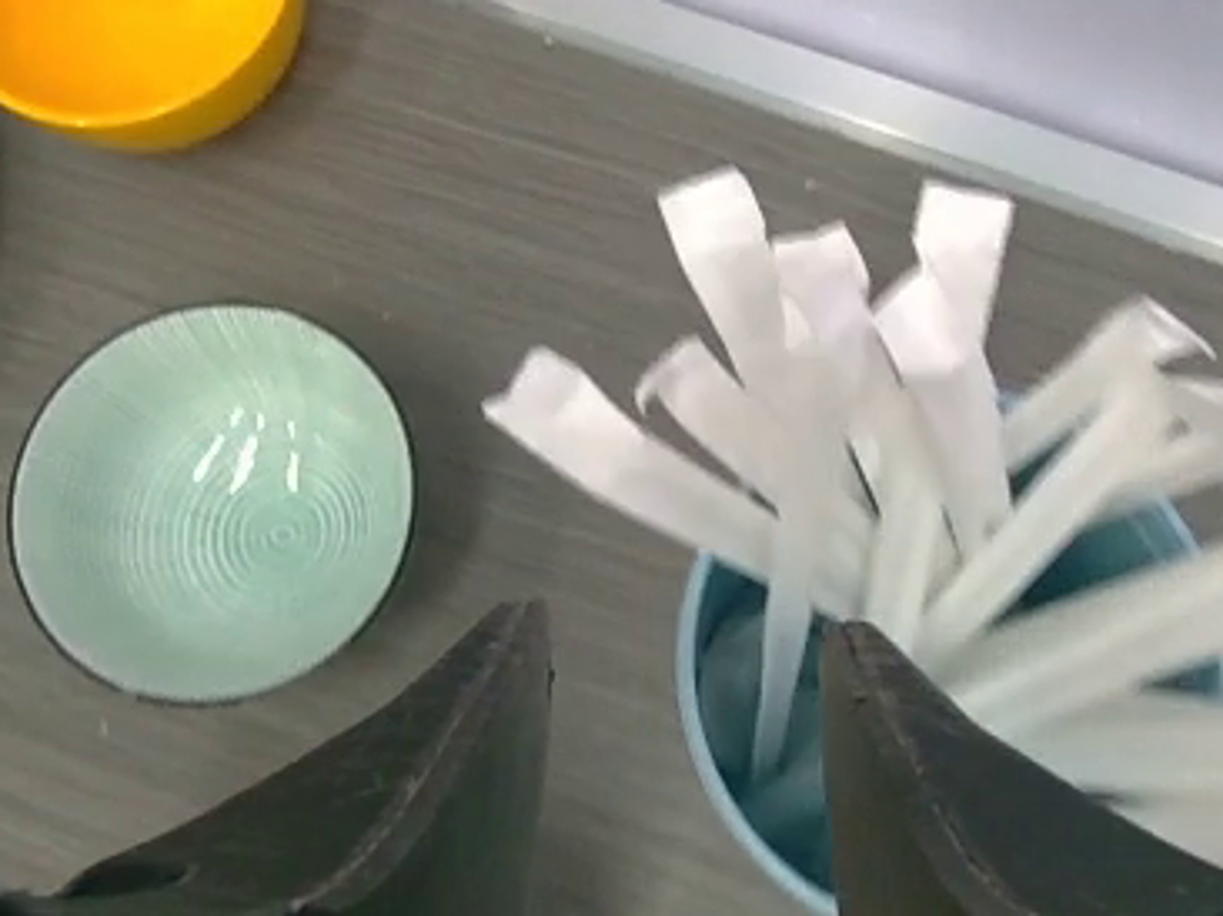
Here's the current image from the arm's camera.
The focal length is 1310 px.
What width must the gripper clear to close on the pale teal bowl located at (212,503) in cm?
Approximately 10.9 centimetres
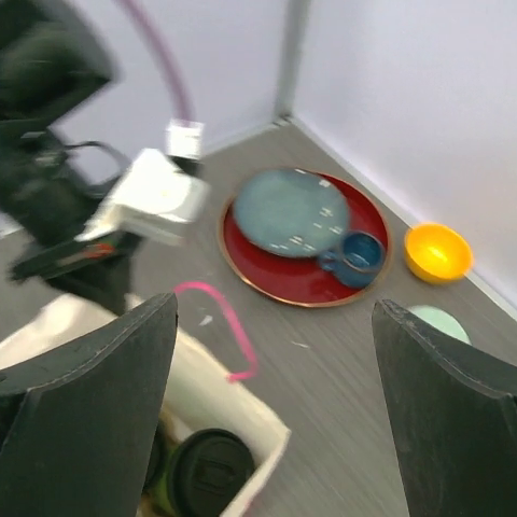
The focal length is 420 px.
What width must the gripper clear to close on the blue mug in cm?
Approximately 7.9 centimetres
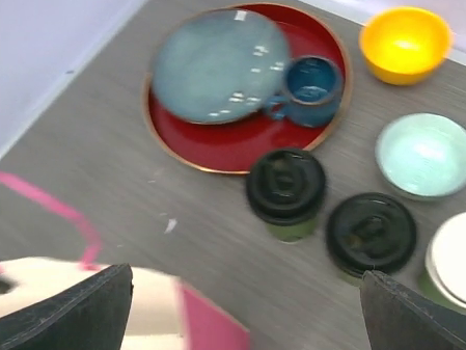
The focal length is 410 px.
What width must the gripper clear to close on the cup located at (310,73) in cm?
Approximately 8.2 centimetres
